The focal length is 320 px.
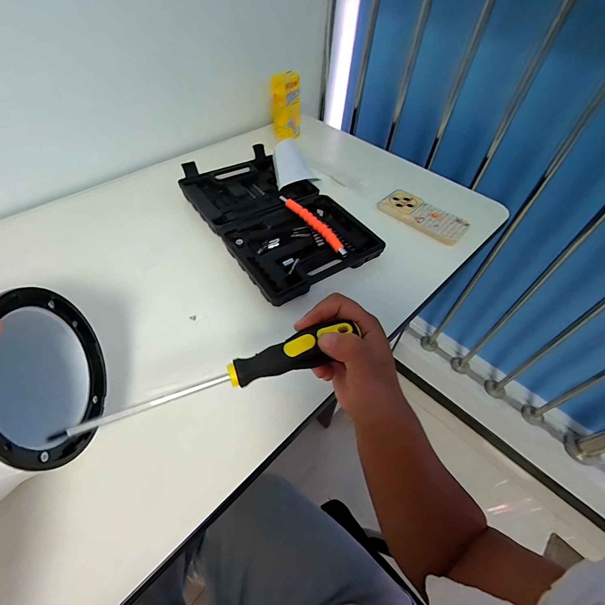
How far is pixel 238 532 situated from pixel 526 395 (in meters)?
1.036

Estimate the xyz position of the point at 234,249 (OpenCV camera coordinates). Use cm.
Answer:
(-10.0, -7.9, 46.9)

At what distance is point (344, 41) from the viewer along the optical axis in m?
0.885

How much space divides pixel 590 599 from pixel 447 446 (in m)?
1.059

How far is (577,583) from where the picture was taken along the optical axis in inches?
8.11

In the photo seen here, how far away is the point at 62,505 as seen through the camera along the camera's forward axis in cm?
30.1

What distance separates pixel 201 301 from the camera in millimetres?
469

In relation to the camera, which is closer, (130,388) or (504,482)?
(130,388)

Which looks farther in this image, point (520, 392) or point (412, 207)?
point (520, 392)

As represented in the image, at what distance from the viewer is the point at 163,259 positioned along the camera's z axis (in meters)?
0.514

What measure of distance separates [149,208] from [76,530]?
1.551 ft

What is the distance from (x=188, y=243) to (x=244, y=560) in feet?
1.555

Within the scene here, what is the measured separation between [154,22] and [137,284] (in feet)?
2.391

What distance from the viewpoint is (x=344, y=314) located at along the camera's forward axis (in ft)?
0.835

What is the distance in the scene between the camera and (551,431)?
3.244 ft

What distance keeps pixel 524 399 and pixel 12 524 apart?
1.282m

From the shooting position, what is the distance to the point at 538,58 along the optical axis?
574mm

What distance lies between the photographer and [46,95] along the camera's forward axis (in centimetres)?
75.2

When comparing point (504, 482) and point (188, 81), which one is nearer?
point (188, 81)

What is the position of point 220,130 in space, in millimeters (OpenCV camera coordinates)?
(-246, -517, 953)

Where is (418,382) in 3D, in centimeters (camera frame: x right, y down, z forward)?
(43.9, 30.5, 120.8)

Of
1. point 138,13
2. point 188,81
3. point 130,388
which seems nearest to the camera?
point 130,388

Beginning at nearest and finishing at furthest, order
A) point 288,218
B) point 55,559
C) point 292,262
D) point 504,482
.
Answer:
point 55,559 → point 292,262 → point 288,218 → point 504,482
